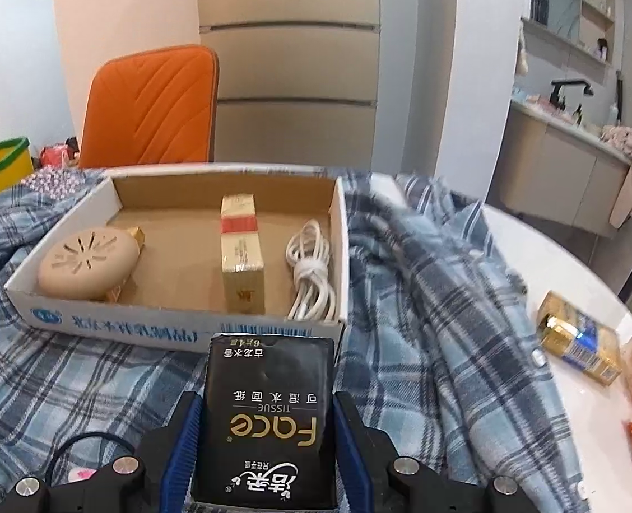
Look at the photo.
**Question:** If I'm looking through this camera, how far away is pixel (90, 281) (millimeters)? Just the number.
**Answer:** 190

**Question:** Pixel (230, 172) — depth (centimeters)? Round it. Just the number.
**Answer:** 32

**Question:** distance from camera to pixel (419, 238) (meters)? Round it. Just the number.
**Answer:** 0.26

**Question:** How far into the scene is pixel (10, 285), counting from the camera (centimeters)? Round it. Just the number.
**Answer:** 18

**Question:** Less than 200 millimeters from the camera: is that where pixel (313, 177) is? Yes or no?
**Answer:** No

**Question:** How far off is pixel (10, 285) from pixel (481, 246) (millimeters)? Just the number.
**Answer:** 412

